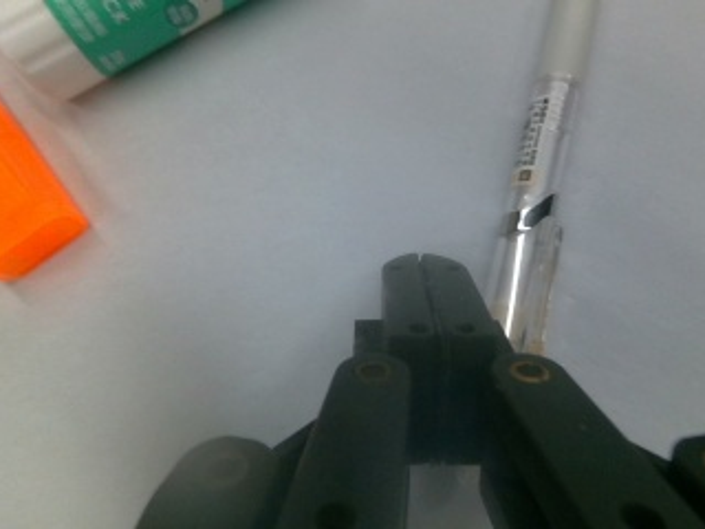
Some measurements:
[request] need distance the point at column 534, row 104 to the pen near column 538, row 188
[reply] About 23 millimeters
[request] Need the farther of the point at column 446, row 369 and the pen near column 538, row 188 from the camera.
[reply] The pen near column 538, row 188
[request] I want to know how far the point at column 600, row 289 is from the point at column 375, row 34.
[reply] About 90 millimeters
[request] Compute the norm of the vector from the point at column 364, row 261 to the point at column 668, row 307.
[reply] About 73 millimeters
[request] What's the range from the camera to the point at column 534, row 104?
[reply] About 123 millimeters
